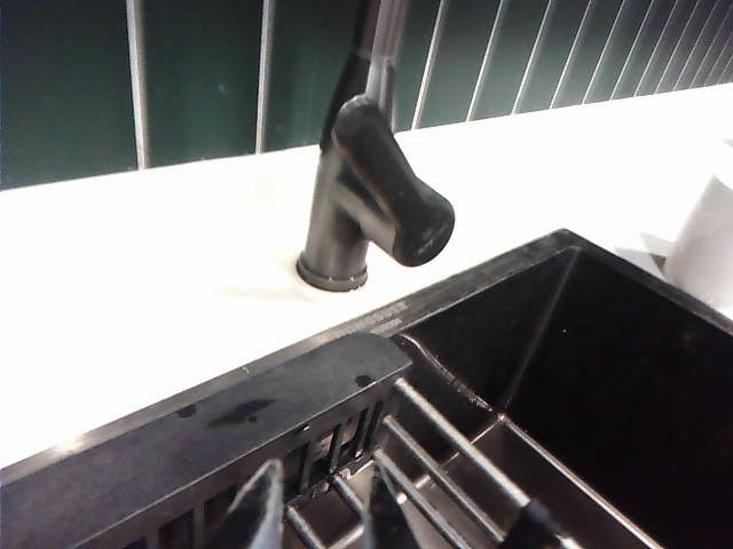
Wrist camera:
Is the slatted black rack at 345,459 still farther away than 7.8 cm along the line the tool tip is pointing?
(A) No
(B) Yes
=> B
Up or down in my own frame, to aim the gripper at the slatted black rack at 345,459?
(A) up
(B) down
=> B
